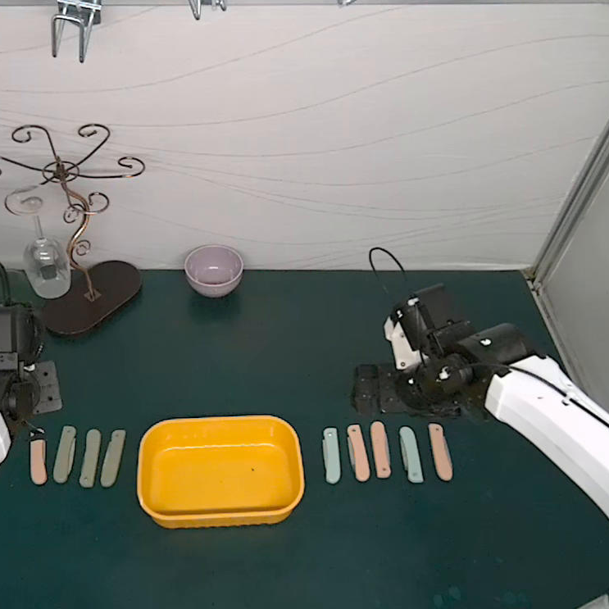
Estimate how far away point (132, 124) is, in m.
1.015
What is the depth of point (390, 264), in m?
0.689
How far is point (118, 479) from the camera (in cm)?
94.7
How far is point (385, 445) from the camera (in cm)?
98.6
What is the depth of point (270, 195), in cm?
114.6
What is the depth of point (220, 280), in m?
1.173
